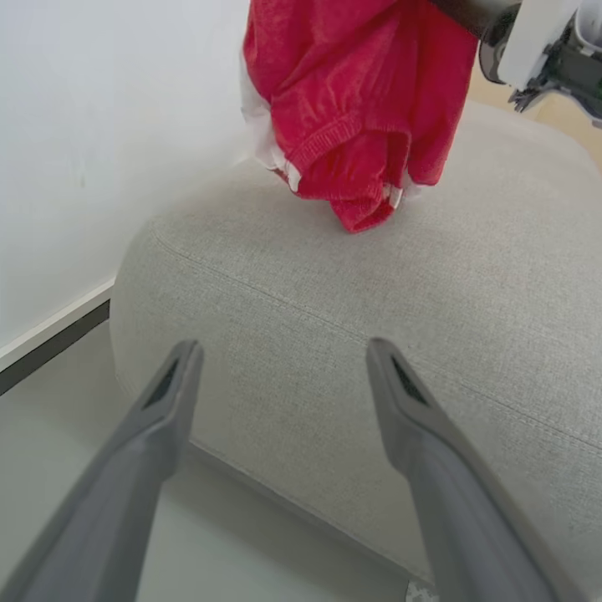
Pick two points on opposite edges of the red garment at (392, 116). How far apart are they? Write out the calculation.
Physical size ≈ 16.0 cm
Endpoints: (271, 116), (460, 116)
Size in the image = 460 - 271 = 189 px
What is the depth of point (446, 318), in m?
0.34
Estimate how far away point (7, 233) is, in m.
0.50
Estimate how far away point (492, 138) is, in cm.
71.9
